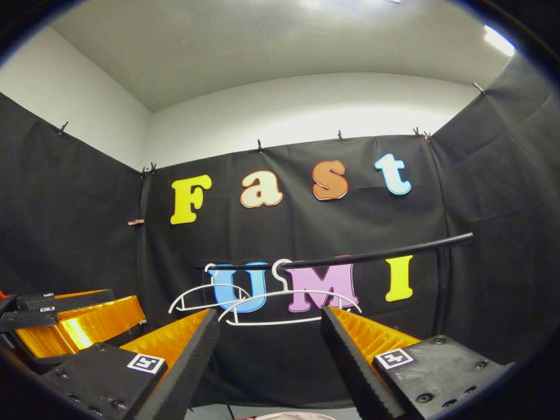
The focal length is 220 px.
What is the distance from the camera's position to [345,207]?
1.086 meters

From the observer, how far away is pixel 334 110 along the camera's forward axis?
68.24 inches

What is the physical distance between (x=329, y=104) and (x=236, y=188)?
135.1 cm

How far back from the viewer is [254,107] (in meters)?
1.849

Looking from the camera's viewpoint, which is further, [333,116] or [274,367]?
[333,116]

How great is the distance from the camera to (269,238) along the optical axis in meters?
1.077

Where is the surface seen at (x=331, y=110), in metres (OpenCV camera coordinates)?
(0.481, -1.025, 1.734)

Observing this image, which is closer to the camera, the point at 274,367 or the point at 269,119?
the point at 274,367

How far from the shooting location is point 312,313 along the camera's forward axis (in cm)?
92.1

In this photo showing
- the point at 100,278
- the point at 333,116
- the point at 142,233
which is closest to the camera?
the point at 100,278

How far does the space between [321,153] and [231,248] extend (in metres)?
0.797

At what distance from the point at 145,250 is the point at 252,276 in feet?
2.233

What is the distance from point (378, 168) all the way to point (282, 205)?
61.1cm

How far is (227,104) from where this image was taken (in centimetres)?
191.1

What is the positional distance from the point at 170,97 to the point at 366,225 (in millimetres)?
2486

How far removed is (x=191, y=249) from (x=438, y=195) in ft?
4.828

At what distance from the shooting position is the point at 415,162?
1113 mm

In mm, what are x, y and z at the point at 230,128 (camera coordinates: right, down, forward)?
(-443, -843, 1783)

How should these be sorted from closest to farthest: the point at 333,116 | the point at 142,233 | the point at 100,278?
the point at 100,278 < the point at 142,233 < the point at 333,116

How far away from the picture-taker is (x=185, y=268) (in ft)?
3.480

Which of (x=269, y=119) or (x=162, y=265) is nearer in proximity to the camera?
(x=162, y=265)

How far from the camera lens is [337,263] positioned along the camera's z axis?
423 millimetres

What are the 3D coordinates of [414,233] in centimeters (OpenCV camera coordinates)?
(72.4, 14.0, 98.0)
